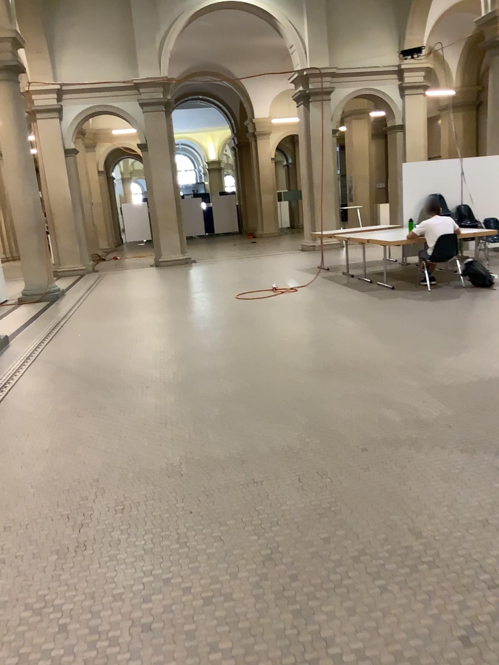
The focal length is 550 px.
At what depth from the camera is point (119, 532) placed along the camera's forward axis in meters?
2.63

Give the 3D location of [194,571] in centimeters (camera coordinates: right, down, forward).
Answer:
(-22, 103, 231)

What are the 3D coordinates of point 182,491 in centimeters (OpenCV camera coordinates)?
(-36, 89, 297)

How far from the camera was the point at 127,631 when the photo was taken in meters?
2.02

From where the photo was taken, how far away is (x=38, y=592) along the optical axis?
2.27m

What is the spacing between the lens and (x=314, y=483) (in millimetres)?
2930

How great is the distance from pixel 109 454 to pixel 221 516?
1.10 meters

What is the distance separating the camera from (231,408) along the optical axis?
4.08 m

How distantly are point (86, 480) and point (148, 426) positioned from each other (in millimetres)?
765

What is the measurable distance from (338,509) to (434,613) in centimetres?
75

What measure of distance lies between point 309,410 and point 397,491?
3.93ft

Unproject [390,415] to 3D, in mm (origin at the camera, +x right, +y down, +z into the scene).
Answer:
(951, 608, 3711)

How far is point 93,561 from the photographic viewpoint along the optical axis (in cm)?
243

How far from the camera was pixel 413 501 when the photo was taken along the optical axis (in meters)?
2.68

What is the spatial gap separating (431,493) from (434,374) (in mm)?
1811

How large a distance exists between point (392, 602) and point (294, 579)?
15.4 inches

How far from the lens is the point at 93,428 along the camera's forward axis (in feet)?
12.9

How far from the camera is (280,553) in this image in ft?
7.81
